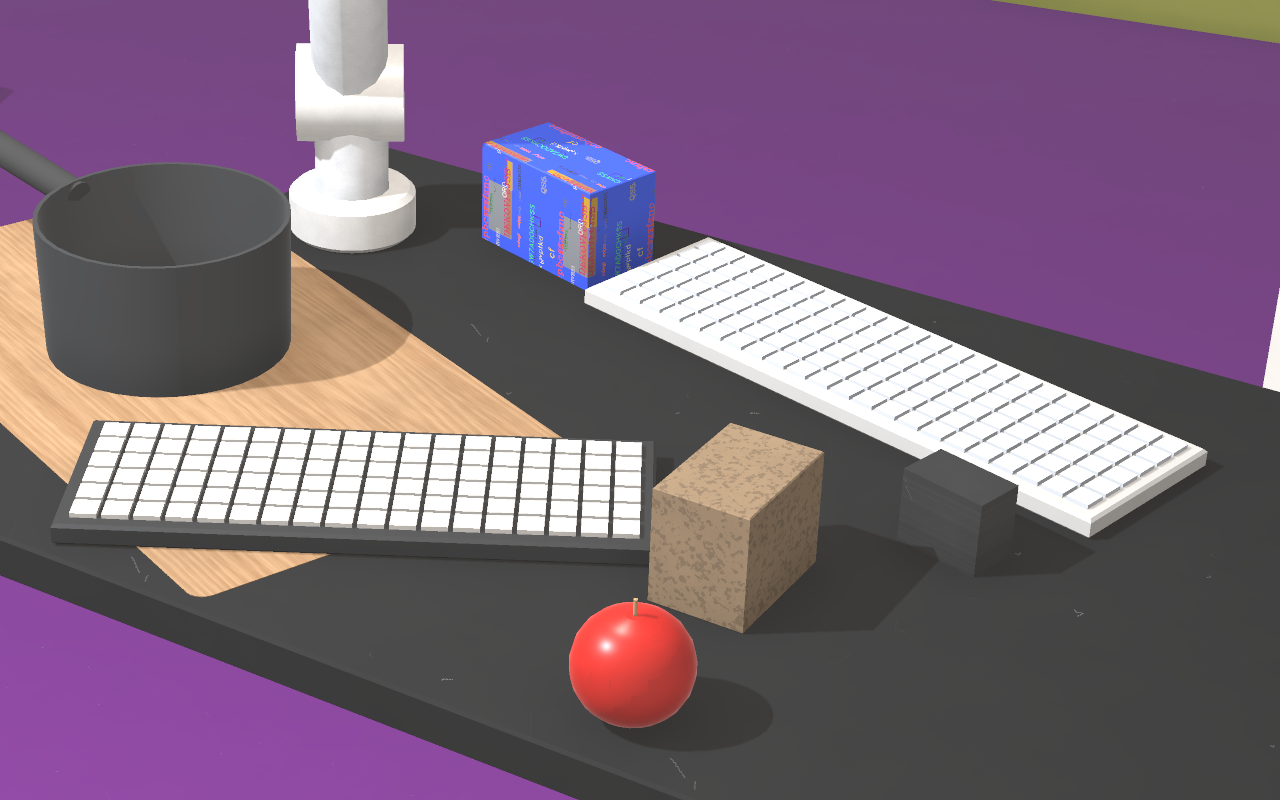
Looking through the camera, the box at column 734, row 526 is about 1.46 m away.
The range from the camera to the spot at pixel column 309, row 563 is 1.54 m.
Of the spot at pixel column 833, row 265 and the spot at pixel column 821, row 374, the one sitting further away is the spot at pixel column 833, row 265.
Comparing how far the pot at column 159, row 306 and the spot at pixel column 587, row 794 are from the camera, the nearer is the spot at pixel column 587, row 794.
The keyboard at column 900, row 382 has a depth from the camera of 1.73 m.
